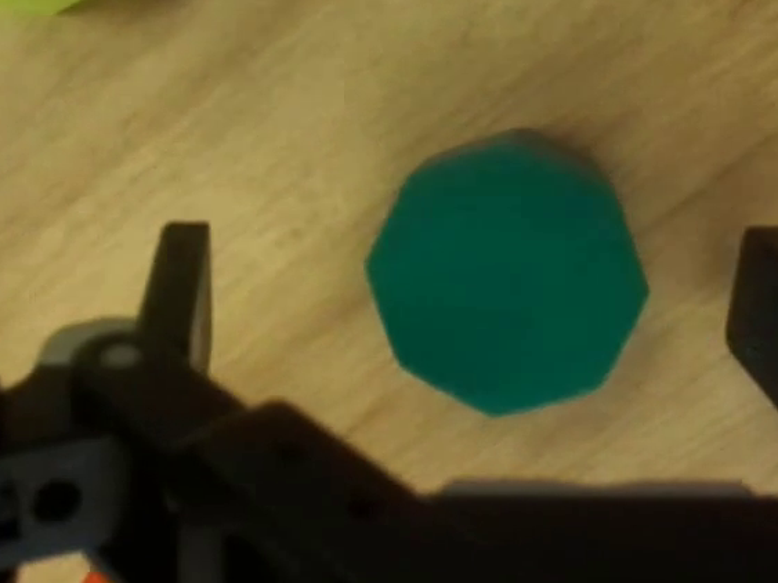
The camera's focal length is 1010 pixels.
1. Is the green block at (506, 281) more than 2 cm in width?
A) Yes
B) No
A)
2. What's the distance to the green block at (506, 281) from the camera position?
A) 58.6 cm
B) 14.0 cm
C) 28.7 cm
B)
